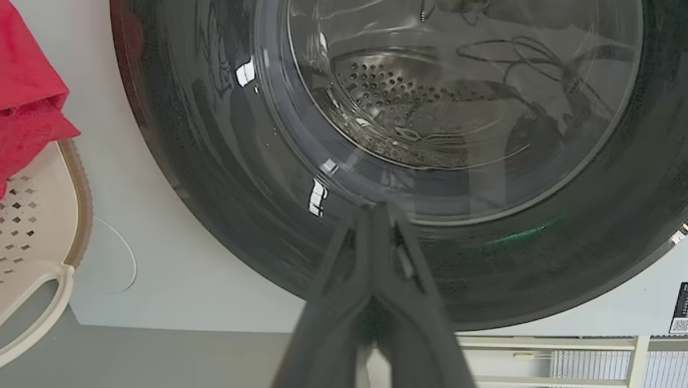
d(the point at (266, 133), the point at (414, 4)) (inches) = 6.0
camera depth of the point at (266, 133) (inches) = 15.4
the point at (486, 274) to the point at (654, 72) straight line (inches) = 7.8
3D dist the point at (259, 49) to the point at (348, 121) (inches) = 3.6
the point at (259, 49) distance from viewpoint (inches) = 14.8
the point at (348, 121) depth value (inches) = 16.0
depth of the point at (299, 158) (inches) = 16.3
